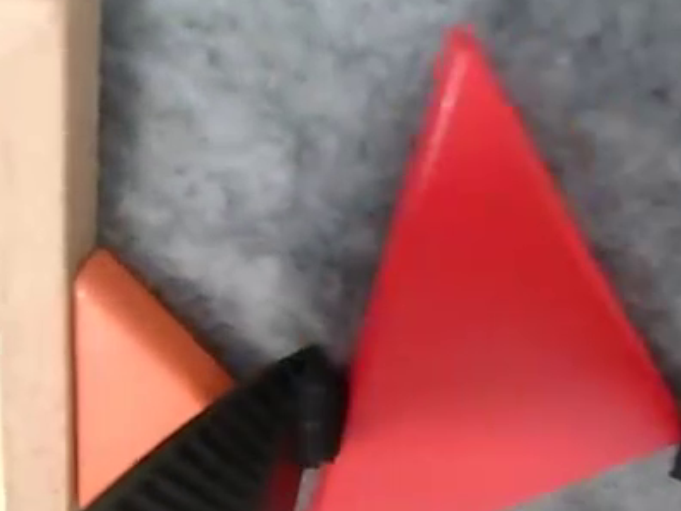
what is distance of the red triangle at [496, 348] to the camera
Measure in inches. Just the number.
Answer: 4.1
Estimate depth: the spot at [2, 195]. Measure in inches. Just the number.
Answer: 3.8
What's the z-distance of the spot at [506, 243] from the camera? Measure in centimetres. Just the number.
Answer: 9.6
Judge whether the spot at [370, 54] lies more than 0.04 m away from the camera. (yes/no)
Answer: yes
